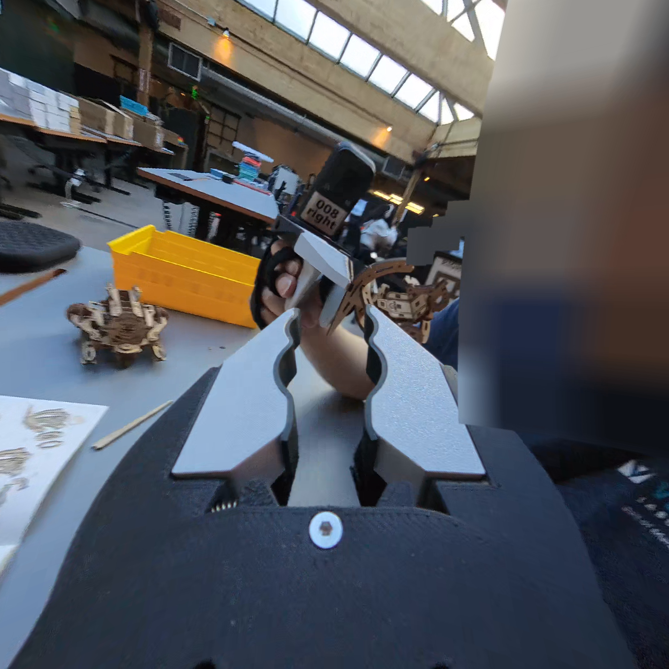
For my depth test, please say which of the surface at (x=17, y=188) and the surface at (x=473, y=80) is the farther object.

the surface at (x=473, y=80)

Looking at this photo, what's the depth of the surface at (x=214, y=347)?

about 516 millimetres

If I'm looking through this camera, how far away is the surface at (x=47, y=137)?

about 2333 millimetres

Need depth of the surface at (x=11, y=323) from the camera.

about 390 millimetres

